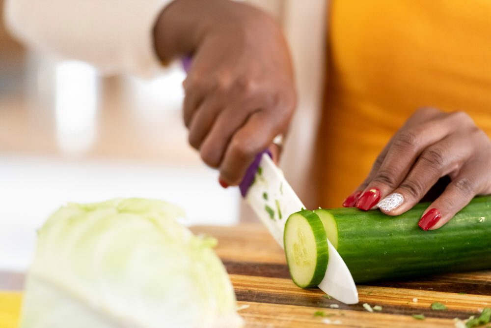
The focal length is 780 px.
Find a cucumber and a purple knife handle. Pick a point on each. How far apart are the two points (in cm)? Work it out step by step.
Cucumber: at (306, 249), depth ≈ 47.3 cm
Purple knife handle: at (256, 160), depth ≈ 55.3 cm
Gap across the image ≈ 6.1 cm
Depth gap = 55.3 - 47.3 = 8.0 cm
Straight-line distance = sqrt(gap across the image^2 + depth gap^2) = sqrt(6.1^2 + 8.0^2) = 10.1 cm
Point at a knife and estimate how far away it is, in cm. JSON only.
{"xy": [280, 208], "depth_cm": 52.8}
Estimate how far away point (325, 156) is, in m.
0.751
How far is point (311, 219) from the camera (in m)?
0.469
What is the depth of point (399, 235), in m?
0.489
